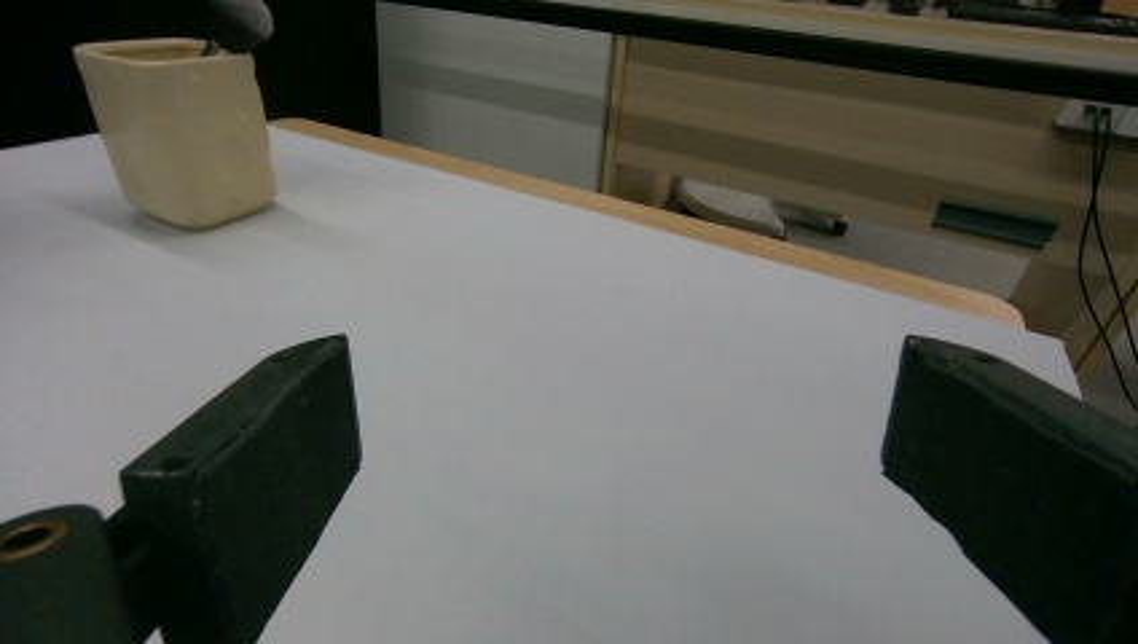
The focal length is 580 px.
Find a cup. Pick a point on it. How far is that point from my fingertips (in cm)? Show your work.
Where the fingertips would meet: at (613, 366), depth ≈ 11.2 cm
Cup: at (181, 127), depth ≈ 36.7 cm
Ahead = object depth - fingertip depth = 36.7 - 11.2 = 25.5 cm
Right of the fingertips ≈ -25.4 cm
Down from the fingertips ≈ -13.3 cm
Distance = sqrt(ahead^2 + right^2 + down^2) = sqrt(25.5^2 + (-25.4)^2 + (-13.3)^2) = 38.4 cm
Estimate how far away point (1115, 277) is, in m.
1.21
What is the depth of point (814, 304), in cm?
38.8
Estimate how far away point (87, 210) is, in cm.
41.9
